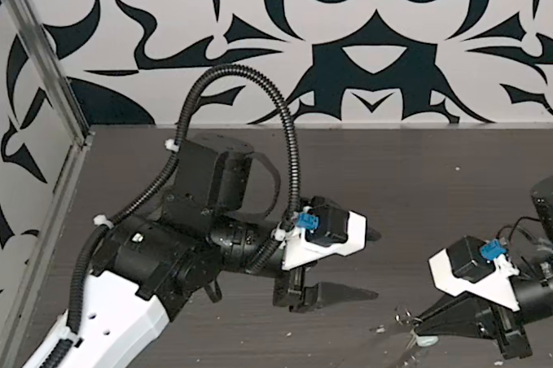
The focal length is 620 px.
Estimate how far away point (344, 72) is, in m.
1.166
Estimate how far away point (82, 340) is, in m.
0.458
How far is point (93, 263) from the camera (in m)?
0.498
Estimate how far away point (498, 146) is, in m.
1.246
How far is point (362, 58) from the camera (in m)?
1.159
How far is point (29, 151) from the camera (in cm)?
110.1
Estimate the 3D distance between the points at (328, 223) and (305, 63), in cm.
69.1
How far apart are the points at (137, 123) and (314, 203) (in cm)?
77.1
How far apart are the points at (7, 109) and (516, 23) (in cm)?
89.1
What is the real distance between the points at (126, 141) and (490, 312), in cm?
90.4
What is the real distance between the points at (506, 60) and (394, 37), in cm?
22.2
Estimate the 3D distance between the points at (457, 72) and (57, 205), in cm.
80.5
